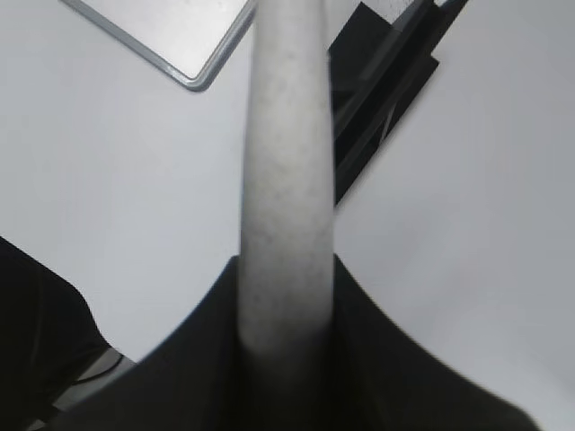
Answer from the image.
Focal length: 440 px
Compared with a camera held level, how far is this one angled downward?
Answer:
81°
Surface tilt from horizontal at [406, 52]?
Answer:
9°
